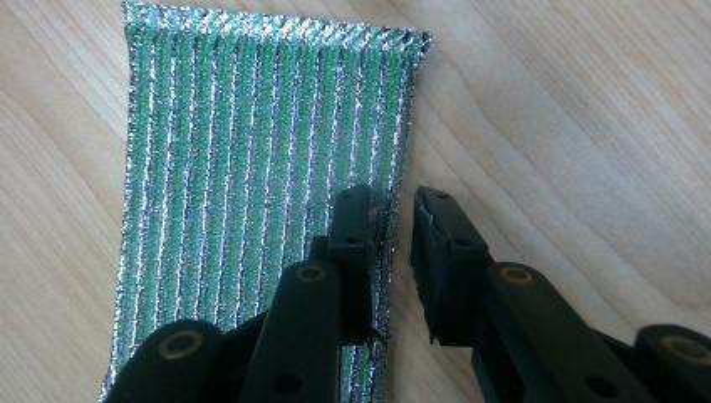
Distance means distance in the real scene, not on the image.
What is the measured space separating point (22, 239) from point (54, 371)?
52 mm

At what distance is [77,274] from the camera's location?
0.135 metres

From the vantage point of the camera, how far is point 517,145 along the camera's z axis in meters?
0.116

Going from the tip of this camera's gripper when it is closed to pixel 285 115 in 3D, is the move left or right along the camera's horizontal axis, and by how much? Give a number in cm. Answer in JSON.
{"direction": "left", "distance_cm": 2.8}

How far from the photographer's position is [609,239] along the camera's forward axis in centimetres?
11.5

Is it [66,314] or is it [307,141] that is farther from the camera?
[66,314]

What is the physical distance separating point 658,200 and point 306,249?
110mm

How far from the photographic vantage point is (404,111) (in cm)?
10.3

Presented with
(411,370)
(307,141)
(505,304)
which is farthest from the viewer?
(411,370)

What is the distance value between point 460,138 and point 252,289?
0.081 m

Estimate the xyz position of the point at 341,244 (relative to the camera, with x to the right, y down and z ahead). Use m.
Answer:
(-0.003, 0.009, 0.074)

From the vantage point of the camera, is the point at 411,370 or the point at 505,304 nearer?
the point at 505,304

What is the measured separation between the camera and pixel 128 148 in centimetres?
11.3

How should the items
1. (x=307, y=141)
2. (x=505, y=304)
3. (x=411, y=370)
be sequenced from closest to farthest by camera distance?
(x=505, y=304)
(x=307, y=141)
(x=411, y=370)

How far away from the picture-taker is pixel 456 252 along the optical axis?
73 mm

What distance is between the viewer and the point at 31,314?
0.138m

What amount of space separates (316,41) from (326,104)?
0.056ft

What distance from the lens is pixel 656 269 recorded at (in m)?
0.114

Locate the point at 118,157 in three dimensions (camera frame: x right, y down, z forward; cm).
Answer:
(-8.5, -1.6, 13.1)

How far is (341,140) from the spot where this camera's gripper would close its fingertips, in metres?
0.029

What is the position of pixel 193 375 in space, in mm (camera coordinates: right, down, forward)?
(-23, 25, 52)

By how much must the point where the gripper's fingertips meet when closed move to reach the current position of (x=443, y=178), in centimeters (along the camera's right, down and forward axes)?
(2.0, -1.4, 0.7)

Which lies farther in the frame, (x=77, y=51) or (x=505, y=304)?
(x=77, y=51)

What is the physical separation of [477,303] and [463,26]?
8.8cm

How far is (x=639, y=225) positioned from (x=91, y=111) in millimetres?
190

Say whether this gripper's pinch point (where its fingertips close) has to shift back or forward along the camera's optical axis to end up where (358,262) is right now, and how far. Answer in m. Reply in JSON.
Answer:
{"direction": "back", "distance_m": 0.039}

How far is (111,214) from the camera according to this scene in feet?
0.433
